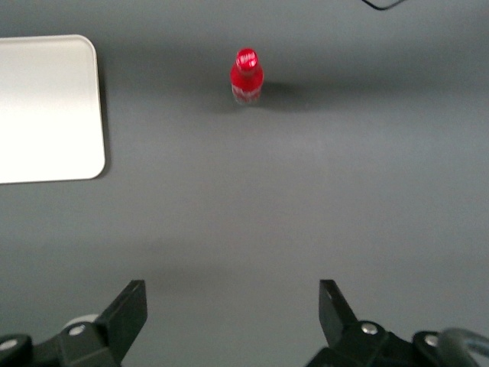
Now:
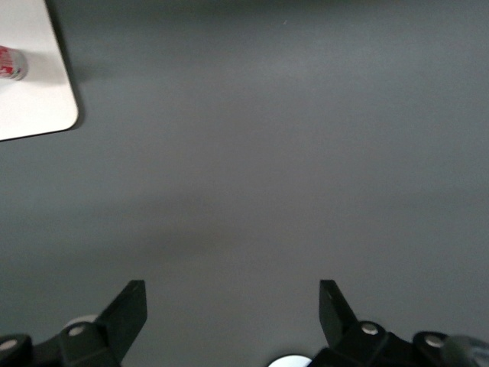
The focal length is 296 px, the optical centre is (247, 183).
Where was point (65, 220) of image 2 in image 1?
[70, 266]
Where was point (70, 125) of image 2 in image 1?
[95, 176]
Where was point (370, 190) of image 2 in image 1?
[379, 270]
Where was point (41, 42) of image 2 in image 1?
[86, 100]
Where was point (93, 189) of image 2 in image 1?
[104, 238]
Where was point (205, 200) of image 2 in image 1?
[212, 262]
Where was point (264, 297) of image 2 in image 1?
out of view
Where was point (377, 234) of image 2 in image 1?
[384, 317]
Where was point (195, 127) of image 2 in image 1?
[212, 190]
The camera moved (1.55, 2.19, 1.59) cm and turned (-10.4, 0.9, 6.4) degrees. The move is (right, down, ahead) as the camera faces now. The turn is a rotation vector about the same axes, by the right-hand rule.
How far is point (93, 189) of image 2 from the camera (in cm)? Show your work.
In image 1: (104, 238)
Lens distortion: small
With the camera's turn undone = (104, 238) rotated by (10.4, -0.9, -6.4) degrees = (105, 200)
Disparity in x = 105 - 93 = 12 px
Pixels from centre = 105 - 247 = -142 px
Depth = (focal length · move right - pixels from centre · move ahead) / disparity = (296 · 1.55 - (-142) · 1.59) / 12 = (458.8 - (-225.78)) / 12 = 684.58 / 12 = 57.0 cm
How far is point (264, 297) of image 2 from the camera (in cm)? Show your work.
In image 1: out of view, so can't triangulate
Depth ≈ 63.7 cm
